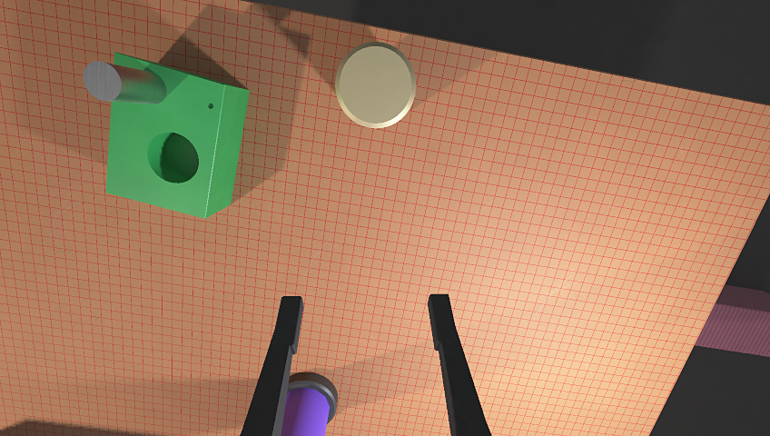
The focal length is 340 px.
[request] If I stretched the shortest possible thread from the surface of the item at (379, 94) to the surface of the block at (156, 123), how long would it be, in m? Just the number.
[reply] 0.112
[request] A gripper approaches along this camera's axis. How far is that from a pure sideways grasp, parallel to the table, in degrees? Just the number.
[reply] 74
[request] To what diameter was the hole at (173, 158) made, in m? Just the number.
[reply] 0.052
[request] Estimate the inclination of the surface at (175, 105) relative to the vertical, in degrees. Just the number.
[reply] 90
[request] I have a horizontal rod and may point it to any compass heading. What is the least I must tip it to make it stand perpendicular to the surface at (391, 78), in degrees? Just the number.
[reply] 90
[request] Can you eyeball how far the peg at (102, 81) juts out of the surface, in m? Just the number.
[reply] 0.059
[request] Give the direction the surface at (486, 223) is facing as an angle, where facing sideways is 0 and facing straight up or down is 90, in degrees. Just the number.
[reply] 90
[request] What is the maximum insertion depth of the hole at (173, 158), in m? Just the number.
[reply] 0.031
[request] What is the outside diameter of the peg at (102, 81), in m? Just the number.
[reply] 0.029
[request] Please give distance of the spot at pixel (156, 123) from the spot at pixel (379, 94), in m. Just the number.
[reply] 0.229
